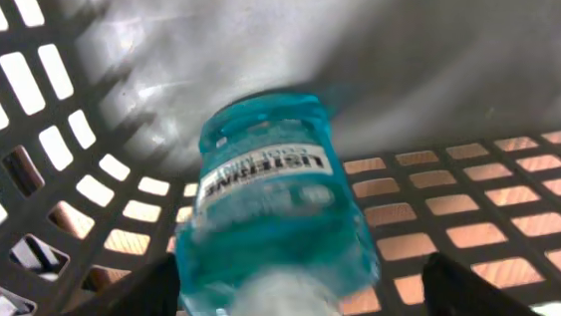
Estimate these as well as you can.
- Estimate how far from the lens the blue mouthwash bottle at [271, 190] is. Give it in meters. Round it. Return JSON.
- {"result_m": 0.11}
- In terms of distance to the camera, which is greater: pixel [259, 233] or pixel [153, 9]? Return JSON.
- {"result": "pixel [153, 9]"}
- Tell me how far into the scene pixel [12, 227] sits, measured from the camera. Give it in meters. Round it. Return JSON.
- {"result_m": 0.14}
- Estimate how far from the lens pixel [272, 203] is. Give it in meters. Round it. Return JSON.
- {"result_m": 0.11}
